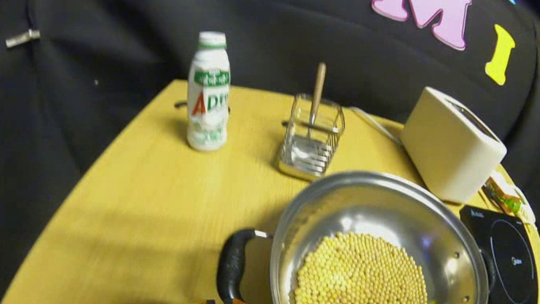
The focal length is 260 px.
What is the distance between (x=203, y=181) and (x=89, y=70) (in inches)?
22.46

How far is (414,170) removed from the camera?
0.494 m

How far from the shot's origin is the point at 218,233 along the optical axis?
0.267 metres

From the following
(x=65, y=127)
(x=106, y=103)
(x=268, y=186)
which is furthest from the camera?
(x=106, y=103)

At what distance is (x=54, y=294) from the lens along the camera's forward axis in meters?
0.141

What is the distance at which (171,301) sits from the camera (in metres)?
0.183

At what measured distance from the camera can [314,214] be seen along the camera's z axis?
0.280m

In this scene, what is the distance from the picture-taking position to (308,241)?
0.276m

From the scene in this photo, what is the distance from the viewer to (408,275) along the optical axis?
264 mm

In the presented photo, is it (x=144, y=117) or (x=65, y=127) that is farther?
(x=65, y=127)

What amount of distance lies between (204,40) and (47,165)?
540 mm

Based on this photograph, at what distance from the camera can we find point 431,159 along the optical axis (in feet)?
1.433

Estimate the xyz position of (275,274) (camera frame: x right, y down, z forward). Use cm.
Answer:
(0.7, 10.2, 17.1)

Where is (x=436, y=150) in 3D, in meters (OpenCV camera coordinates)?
(0.329, -0.018, 0.423)

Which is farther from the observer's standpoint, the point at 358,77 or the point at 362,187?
the point at 358,77

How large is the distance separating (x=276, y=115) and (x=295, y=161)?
0.200 metres

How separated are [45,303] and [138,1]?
2.390 ft

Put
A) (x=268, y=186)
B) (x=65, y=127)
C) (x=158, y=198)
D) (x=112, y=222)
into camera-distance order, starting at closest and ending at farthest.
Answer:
(x=112, y=222), (x=158, y=198), (x=268, y=186), (x=65, y=127)

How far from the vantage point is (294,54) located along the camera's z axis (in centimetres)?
66.3

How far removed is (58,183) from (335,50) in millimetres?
855

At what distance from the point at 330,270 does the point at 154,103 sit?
47.3 centimetres

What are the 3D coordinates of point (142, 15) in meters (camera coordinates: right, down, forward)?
(-0.302, -0.426, 0.520)

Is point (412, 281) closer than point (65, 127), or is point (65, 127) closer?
point (412, 281)
